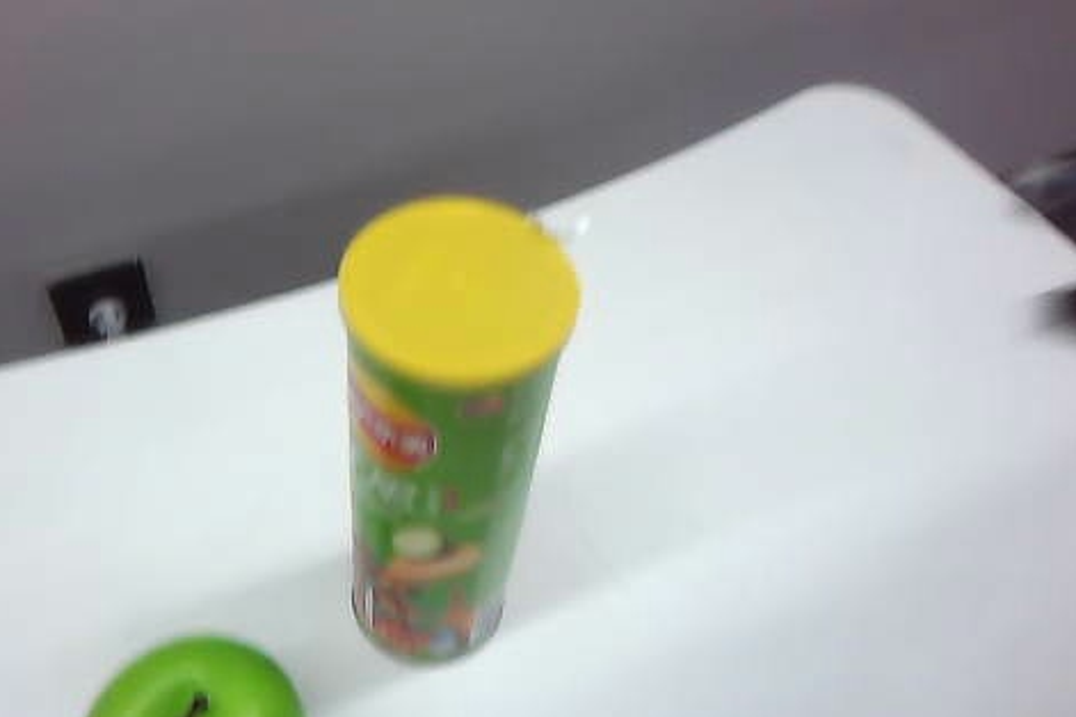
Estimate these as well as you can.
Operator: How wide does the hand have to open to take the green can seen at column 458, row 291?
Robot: About 61 mm.
